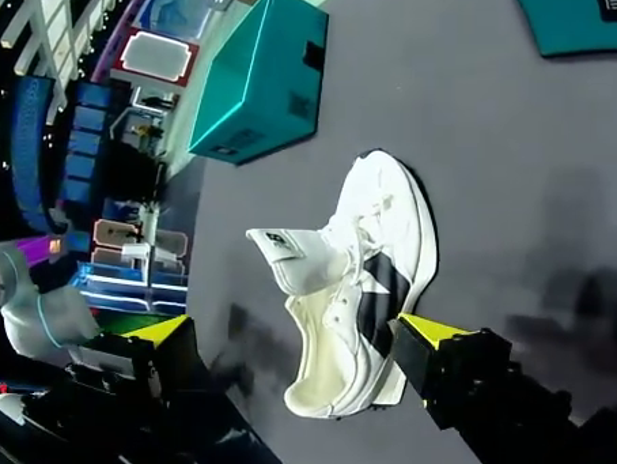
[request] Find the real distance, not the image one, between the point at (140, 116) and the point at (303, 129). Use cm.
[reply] 733.1
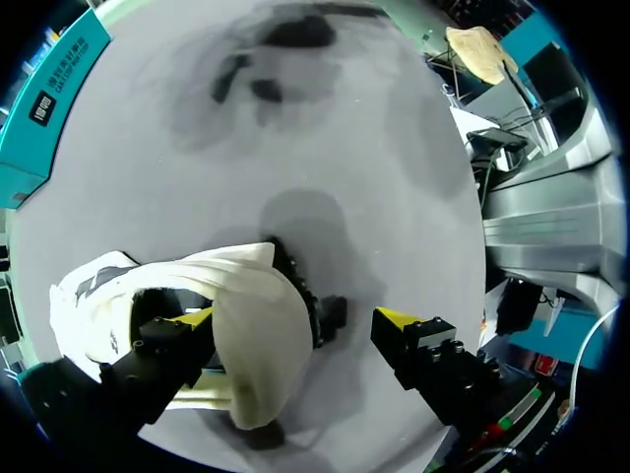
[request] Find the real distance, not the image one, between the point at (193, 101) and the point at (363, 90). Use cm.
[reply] 18.2
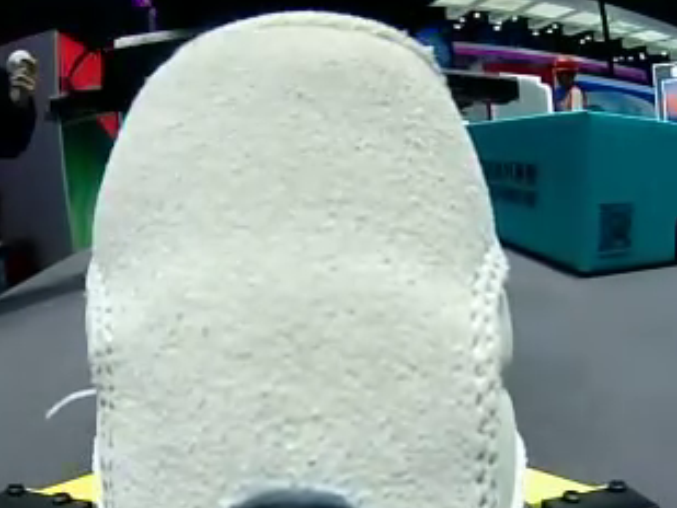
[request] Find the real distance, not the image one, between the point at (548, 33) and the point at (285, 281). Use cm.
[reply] 778.6
